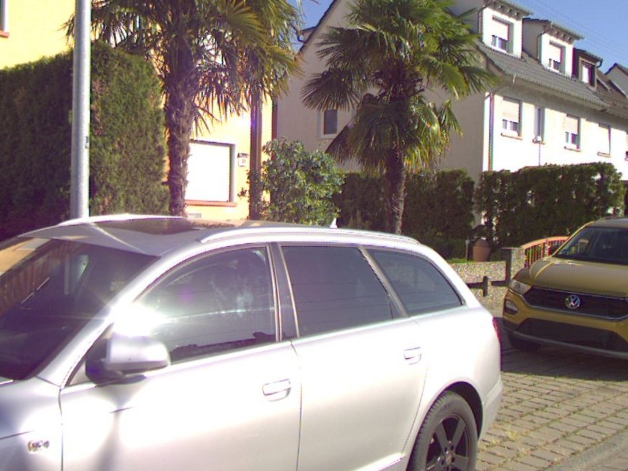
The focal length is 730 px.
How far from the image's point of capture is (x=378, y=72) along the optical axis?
13083 millimetres

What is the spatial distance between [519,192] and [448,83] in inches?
259

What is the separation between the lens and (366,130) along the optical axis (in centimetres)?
1237

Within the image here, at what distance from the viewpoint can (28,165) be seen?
6.58 m

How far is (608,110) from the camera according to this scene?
34.2 m

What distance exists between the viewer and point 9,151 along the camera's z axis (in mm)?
6844

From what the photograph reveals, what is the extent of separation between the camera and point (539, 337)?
8.39 m

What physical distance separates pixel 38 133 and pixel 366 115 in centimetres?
703

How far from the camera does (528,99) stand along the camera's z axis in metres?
27.8

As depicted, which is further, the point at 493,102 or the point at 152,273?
the point at 493,102

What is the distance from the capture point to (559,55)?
32158 millimetres

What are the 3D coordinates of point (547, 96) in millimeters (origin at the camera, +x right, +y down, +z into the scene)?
(8378, -4958, 28984)

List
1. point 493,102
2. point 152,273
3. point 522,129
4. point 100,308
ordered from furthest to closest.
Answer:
1. point 522,129
2. point 493,102
3. point 100,308
4. point 152,273

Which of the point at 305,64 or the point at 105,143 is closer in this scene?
the point at 105,143

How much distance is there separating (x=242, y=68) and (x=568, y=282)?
4.37 m

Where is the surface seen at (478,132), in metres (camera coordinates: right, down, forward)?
(5.27, -3.29, 25.61)

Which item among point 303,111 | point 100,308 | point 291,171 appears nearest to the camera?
point 100,308

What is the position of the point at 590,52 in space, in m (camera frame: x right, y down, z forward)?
(11.82, -7.73, 34.62)

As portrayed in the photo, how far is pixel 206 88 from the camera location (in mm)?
10598

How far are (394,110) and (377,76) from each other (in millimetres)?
1031

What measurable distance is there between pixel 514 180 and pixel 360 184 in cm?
450

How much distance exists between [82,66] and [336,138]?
794cm

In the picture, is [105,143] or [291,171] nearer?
[105,143]
